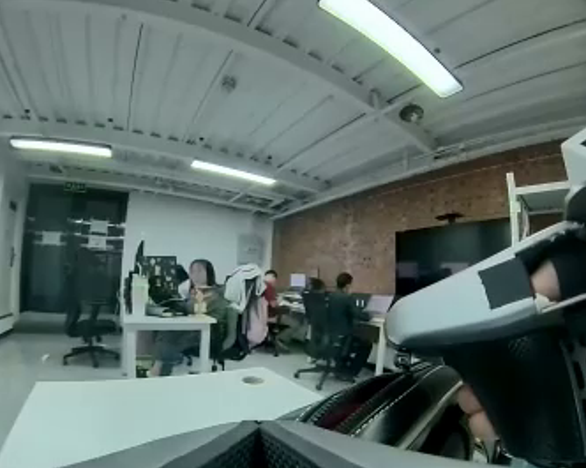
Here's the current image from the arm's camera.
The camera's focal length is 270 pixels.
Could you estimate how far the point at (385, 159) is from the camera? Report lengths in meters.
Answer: 3.655 meters
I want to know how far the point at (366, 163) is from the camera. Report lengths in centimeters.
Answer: 381.0 centimeters
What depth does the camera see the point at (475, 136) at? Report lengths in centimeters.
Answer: 280.3 centimeters
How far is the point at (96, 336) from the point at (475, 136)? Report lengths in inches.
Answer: 190.5 inches
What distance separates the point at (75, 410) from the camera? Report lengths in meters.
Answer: 0.299 meters
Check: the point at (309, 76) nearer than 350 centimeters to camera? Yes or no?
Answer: yes
